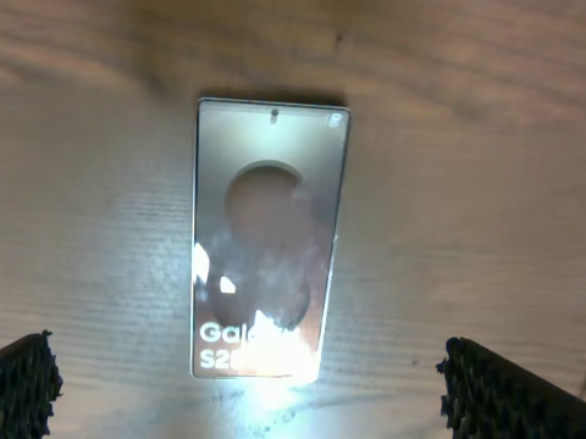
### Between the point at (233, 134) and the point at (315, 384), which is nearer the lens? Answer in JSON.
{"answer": "point at (233, 134)"}

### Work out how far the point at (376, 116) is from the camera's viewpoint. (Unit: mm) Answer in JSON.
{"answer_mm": 212}

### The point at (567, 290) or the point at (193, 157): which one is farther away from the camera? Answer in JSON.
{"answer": "point at (567, 290)"}

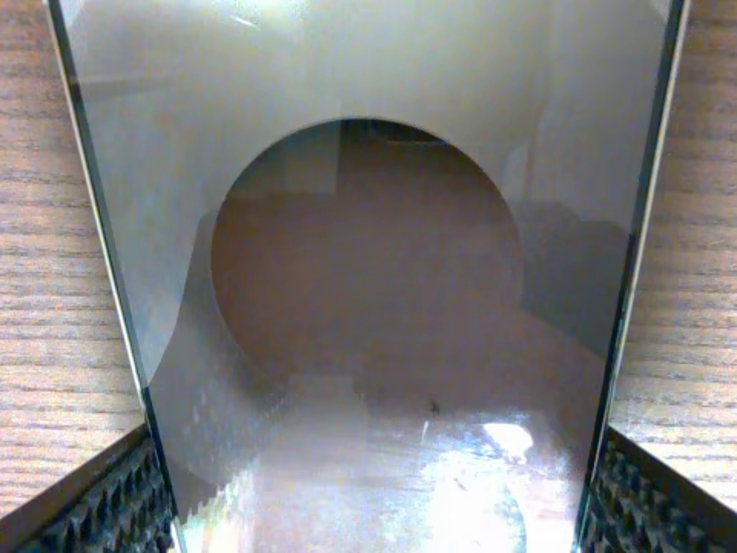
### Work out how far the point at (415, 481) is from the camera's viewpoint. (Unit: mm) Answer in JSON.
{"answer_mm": 87}

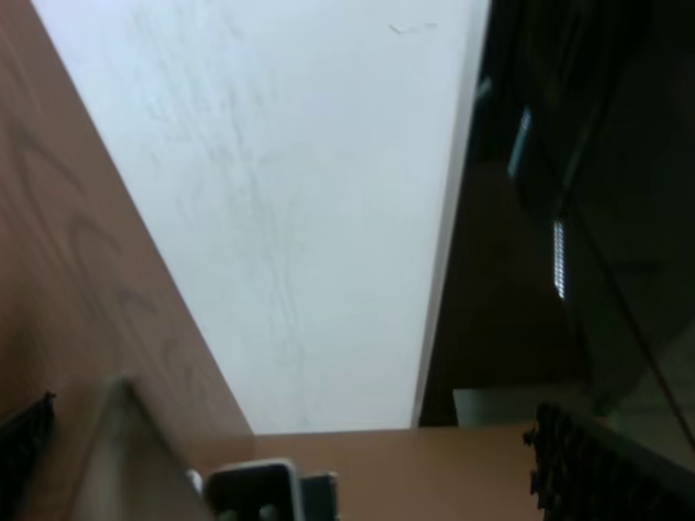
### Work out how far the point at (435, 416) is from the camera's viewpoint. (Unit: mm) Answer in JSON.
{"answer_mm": 1057}

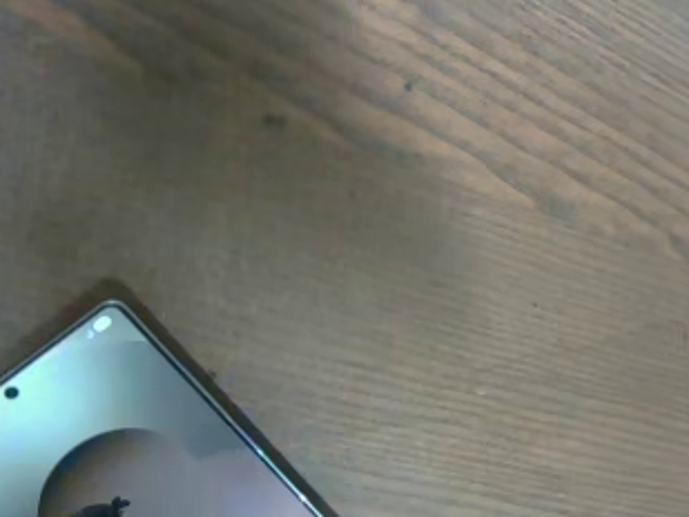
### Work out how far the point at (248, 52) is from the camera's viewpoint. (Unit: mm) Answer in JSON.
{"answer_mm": 283}

